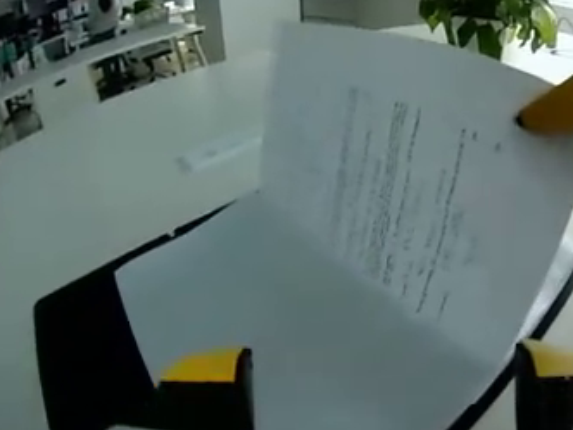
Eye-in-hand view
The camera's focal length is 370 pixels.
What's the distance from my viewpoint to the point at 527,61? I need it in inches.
about 31.3 inches
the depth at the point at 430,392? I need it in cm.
about 19.4 centimetres
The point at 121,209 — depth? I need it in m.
about 0.436 metres
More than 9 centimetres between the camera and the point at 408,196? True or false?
true
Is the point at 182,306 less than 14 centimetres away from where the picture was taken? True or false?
false
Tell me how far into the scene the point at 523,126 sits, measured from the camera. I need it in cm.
about 13.6 centimetres
